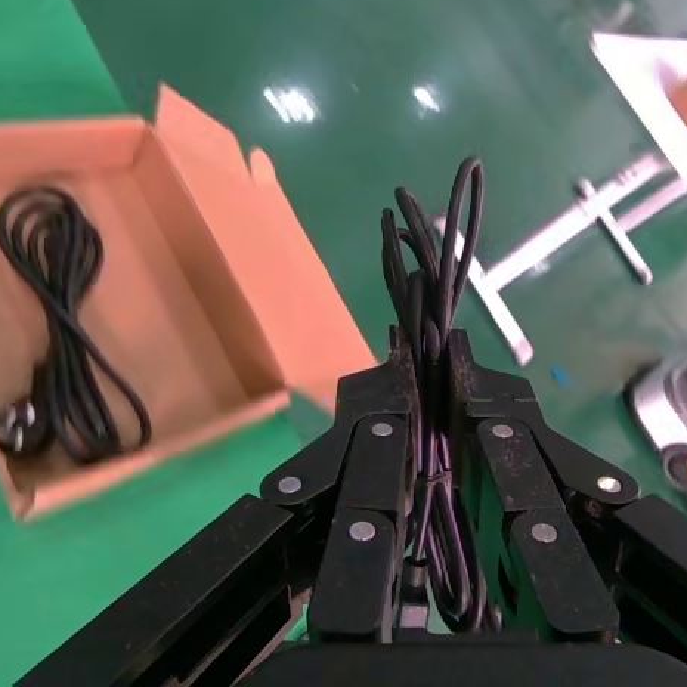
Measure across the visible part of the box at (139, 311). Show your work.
Physical size: about 24.6 cm
Opposite edges: (58, 121), (196, 445)
Size in pixels = sqrt((196 - 58)^2 + (445 - 121)^2) = 352 px
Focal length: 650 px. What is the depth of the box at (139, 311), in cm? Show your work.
Distance = focal length * physical size / size in pixels = 650 * 24.6 / 352 = 45.4 cm
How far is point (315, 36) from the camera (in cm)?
85.8
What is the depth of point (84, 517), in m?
0.387
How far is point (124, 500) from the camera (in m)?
0.402
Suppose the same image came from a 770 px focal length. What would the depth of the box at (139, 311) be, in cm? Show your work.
Distance = focal length * physical size / size in pixels = 770 * 24.6 / 352 = 53.8 cm
